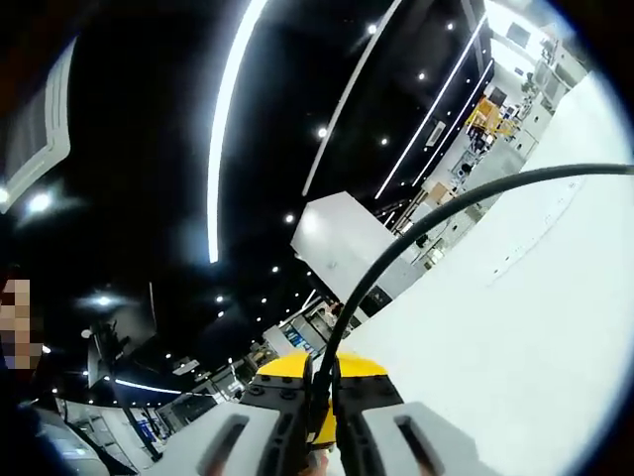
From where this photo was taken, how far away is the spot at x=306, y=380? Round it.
0.1 m.
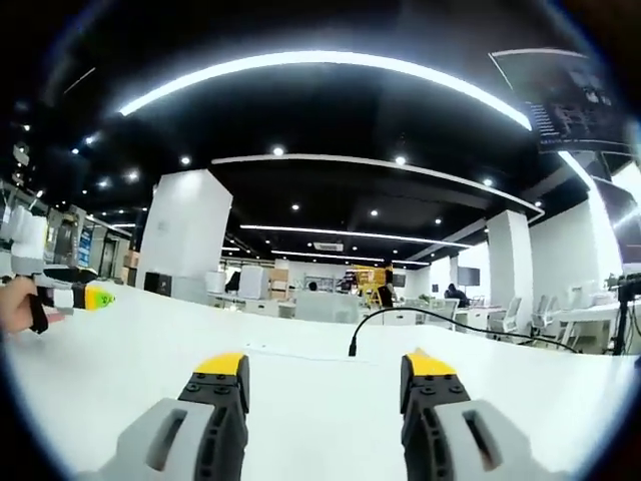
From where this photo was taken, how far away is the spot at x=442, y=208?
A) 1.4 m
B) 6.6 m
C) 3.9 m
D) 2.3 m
C) 3.9 m
